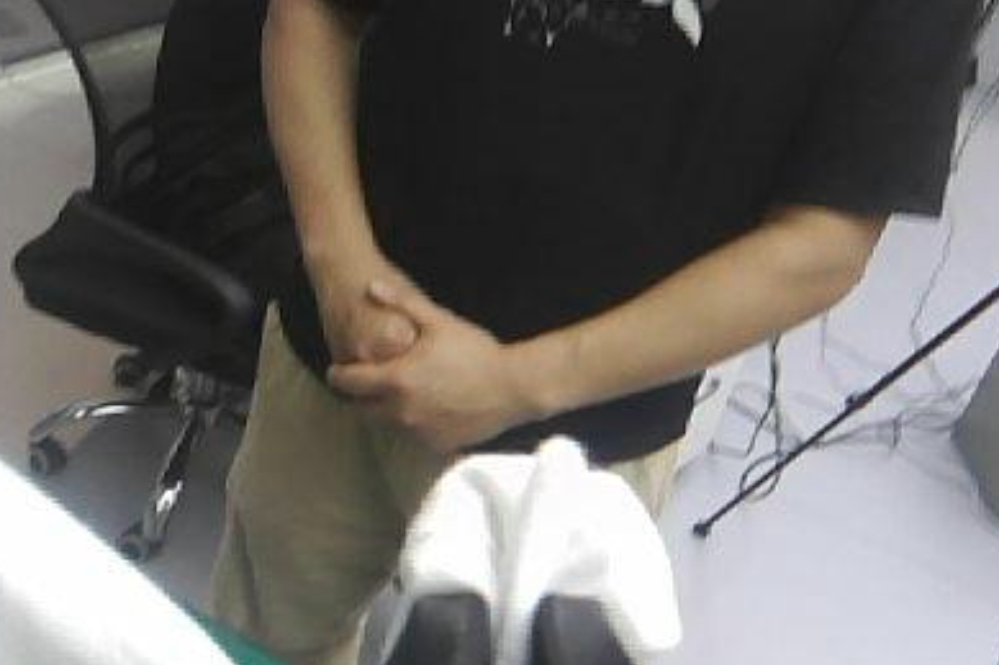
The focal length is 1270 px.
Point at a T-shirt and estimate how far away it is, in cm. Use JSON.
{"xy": [666, 14], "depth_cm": 78.0}
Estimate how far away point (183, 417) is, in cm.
218.5
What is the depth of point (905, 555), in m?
2.369
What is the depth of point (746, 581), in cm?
220.6
